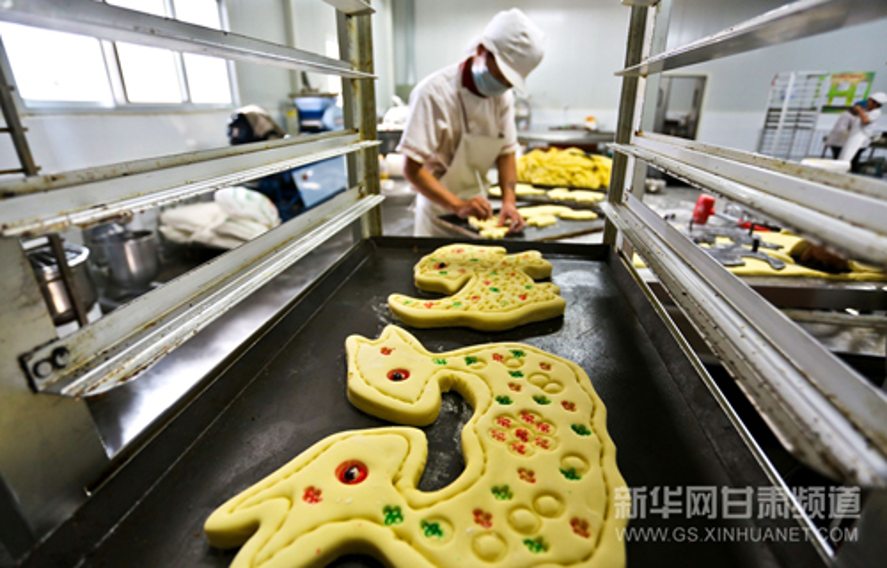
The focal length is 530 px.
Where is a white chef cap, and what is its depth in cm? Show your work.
Pixel: (513, 45)
Endpoints: (499, 13), (524, 89)
Size in the image = √((524 − 499)² + (89 − 13)²) = 80 px
Real size ≈ 27.6 cm
Depth = focal length × real size / size in the image = 530 × 27.6 / 80 = 182.8 cm
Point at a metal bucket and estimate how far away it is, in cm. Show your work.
Pixel: (57, 284)
Endpoints: (48, 245), (75, 318)
Size in the image = √((75 − 48)² + (318 − 245)²) = 78 px
Real size ≈ 25.6 cm
Depth = focal length × real size / size in the image = 530 × 25.6 / 78 = 173.9 cm
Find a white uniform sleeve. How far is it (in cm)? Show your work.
Pixel: (424, 126)
Endpoints: (419, 162), (428, 89)
Size in the image = √((428 − 419)² + (162 − 89)²) = 74 px
Real size ≈ 27.2 cm
Depth = focal length × real size / size in the image = 530 × 27.2 / 74 = 194.8 cm
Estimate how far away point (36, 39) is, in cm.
234.9
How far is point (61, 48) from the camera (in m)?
2.50
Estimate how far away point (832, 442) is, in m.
0.64
